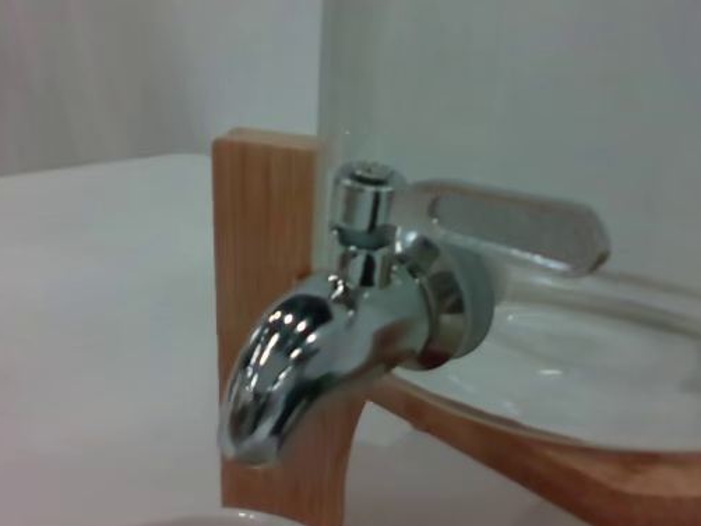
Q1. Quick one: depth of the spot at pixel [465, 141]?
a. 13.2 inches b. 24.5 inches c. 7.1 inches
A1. c. 7.1 inches

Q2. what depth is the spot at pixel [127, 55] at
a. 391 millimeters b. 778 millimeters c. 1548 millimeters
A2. b. 778 millimeters

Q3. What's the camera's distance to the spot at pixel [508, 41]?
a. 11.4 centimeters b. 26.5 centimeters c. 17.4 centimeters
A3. c. 17.4 centimeters

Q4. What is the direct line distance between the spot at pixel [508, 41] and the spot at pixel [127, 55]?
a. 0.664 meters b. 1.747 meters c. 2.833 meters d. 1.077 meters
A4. a. 0.664 meters

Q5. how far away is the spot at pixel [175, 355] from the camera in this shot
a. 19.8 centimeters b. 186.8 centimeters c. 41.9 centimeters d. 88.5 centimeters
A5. c. 41.9 centimeters

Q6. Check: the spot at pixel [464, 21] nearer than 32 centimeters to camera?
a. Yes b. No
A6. a. Yes

